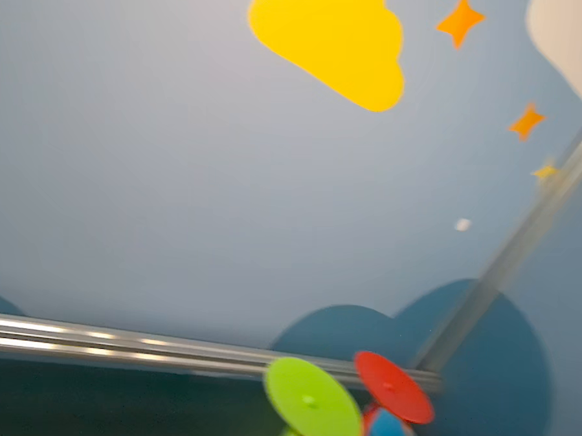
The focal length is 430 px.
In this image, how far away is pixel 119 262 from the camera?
55.5 centimetres

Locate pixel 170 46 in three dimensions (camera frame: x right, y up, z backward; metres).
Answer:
(-0.130, 0.169, -0.457)

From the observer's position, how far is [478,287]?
3.106 feet

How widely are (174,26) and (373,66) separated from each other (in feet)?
0.870

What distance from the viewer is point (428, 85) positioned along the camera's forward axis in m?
0.637

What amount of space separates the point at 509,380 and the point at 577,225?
0.303m

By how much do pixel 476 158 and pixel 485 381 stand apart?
0.440 metres

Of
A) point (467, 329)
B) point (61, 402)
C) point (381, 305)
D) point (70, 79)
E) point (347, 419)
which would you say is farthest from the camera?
point (467, 329)

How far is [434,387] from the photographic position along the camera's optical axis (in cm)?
97.5

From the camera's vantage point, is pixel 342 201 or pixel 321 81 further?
pixel 342 201

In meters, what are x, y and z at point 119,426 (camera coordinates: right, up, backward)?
(-0.224, -0.254, -0.550)

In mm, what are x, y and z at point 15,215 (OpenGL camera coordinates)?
(-309, 2, -468)

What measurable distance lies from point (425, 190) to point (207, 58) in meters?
0.429

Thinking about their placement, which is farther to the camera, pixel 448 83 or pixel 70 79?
pixel 448 83

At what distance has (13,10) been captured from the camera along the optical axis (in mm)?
381

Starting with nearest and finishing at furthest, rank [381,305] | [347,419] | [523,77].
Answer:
[347,419], [523,77], [381,305]

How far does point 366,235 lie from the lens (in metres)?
0.735

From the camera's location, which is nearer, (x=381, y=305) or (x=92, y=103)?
(x=92, y=103)

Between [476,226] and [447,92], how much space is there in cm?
30.2

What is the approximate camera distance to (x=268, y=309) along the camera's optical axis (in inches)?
28.37

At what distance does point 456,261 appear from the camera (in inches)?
34.85

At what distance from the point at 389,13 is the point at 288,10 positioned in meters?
0.139

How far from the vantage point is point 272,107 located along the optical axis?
544 mm
